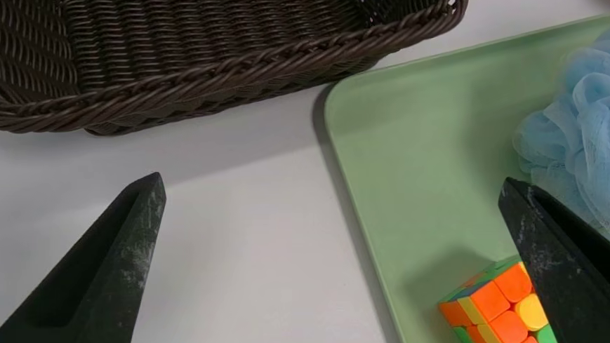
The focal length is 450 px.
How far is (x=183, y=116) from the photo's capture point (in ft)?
1.128

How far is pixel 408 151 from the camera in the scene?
349 millimetres

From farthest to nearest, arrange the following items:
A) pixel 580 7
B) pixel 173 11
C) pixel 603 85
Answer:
pixel 580 7 > pixel 173 11 > pixel 603 85

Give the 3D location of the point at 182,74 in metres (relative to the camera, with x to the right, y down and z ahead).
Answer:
(-0.067, -0.053, 0.251)

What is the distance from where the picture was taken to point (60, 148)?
0.337 m

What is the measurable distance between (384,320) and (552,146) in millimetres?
163

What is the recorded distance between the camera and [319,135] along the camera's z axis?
35.2 centimetres

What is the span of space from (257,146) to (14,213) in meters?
0.182

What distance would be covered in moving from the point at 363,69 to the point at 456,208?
12.8 centimetres

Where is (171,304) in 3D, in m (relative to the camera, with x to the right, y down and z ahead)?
(-0.091, 0.091, 0.301)

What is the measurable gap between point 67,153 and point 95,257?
28.6cm

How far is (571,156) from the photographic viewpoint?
292 millimetres

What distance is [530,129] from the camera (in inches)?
12.60

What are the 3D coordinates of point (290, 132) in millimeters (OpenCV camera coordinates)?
(-11, -29, 352)

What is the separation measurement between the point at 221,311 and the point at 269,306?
1.30 inches

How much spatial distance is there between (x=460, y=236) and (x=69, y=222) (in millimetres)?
281

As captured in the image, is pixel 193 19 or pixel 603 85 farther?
pixel 193 19

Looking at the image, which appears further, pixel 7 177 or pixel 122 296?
pixel 7 177

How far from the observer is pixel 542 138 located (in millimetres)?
310

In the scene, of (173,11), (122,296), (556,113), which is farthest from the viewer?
(173,11)

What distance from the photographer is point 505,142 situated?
357 millimetres

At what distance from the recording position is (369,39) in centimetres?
26.7

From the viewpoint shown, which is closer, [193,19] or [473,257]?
[473,257]
